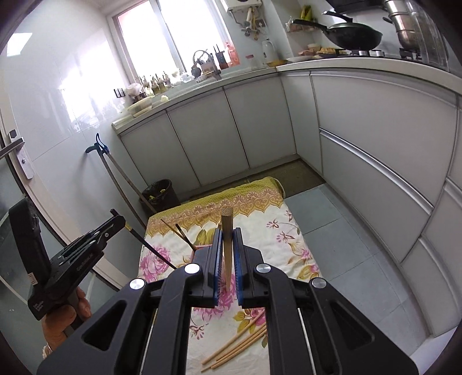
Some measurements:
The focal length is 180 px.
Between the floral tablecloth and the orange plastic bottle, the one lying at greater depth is the orange plastic bottle.
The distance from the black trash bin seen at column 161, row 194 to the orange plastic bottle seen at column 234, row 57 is 54.7 inches.
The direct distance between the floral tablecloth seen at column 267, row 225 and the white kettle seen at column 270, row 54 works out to 59.0 inches.
